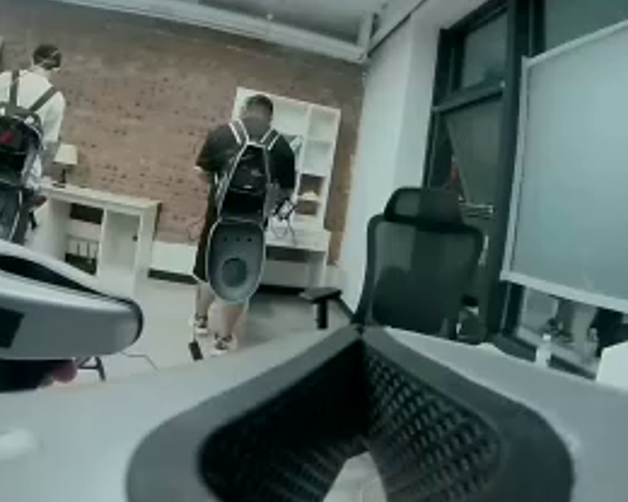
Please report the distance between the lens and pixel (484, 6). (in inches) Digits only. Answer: 75.0
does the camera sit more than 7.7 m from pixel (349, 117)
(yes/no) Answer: No
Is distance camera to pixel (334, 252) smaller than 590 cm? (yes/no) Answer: Yes
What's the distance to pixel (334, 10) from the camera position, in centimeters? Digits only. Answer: 279.8
